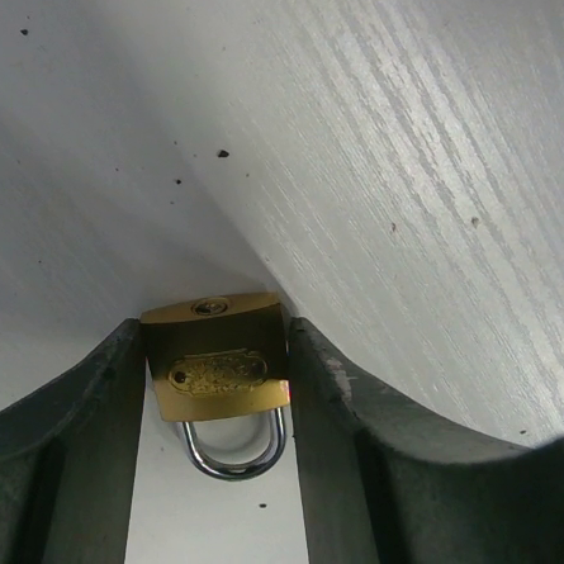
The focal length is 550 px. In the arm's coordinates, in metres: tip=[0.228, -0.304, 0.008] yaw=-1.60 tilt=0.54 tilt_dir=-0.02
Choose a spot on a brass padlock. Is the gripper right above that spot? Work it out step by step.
Brass padlock: pixel (216, 374)
Where the gripper would land: (217, 329)
Gap right in the image: about 0.000 m
Gap up in the image: about -0.006 m
Image right, in the arm's axes = (cos(yaw), sin(yaw)) = (cos(-1.60), sin(-1.60)) = (-0.029, -1.000)
Image up, in the arm's axes = (-sin(yaw), cos(yaw)) = (1.000, -0.029)
Move = gap right * image right + gap up * image up = 0.000 * (-0.029, -1.000) + (-0.006) * (1.000, -0.029) = (-0.006, 0.000) m
Target = tip + move = (0.228, -0.304) + (-0.006, 0.000) = (0.222, -0.304) m
Distance to move = sqrt((-0.006)^2 + 0.000^2) = 0.006 m
Lined up (within 0.02 m)? 0.006 < 0.02, so yes
